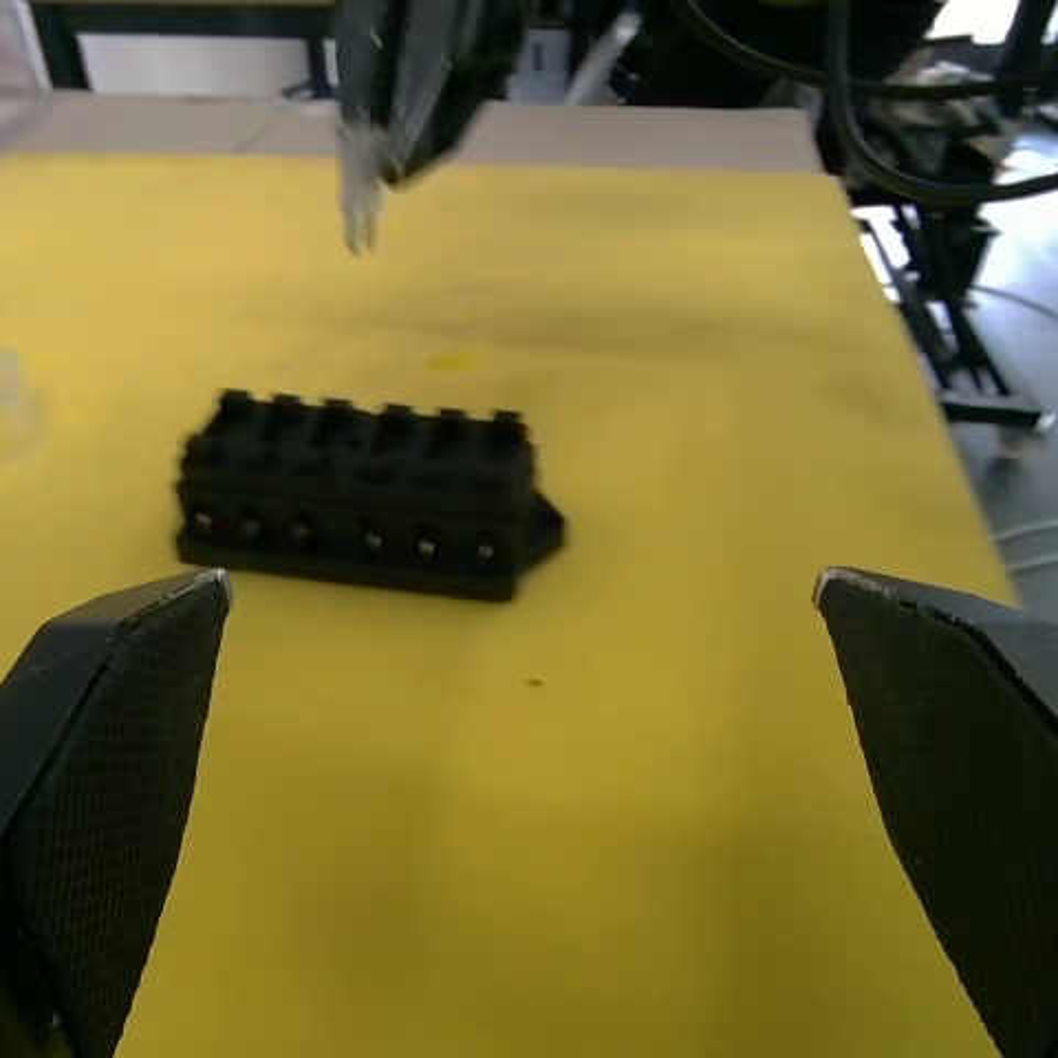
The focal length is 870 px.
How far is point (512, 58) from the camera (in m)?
0.143
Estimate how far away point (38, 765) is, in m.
0.060
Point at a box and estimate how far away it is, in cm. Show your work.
Position in the image: (369, 497)
Edges: (177, 482), (555, 510)
Span in pixels = √((555 - 177)² + (510 - 482)²) = 379 px
Physical span ≈ 9.8 cm
Depth = focal length × physical span / span in pixels = 870 × 9.8 / 379 = 22.5 cm
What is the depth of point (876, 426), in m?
0.272
